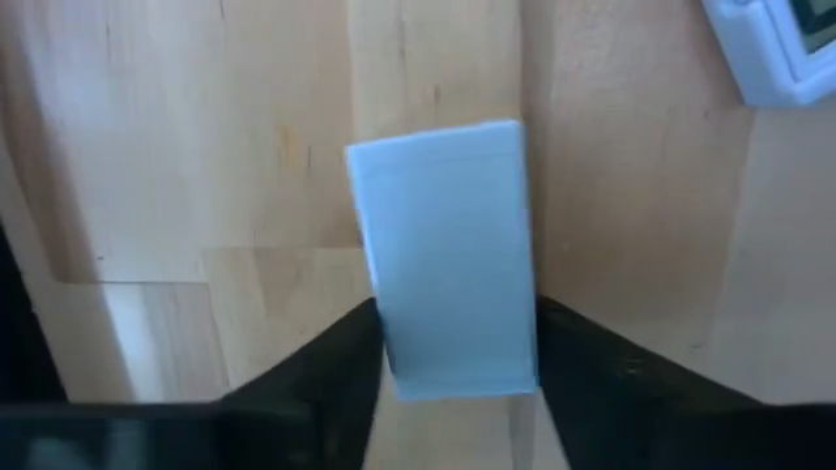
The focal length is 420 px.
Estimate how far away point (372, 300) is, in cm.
9.7
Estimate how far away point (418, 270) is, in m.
0.091
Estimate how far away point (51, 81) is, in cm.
9.3
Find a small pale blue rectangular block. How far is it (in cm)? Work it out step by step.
Position in the image: (439, 178)
Edge pixels: (369, 267), (530, 255)
Size in the image = sqrt((530 - 369)^2 + (267 - 255)^2) = 161 px
Real size ≈ 3.4 cm
Distance from the camera = focal length * real size / size in the image = 420 * 3.4 / 161 = 8.9 cm
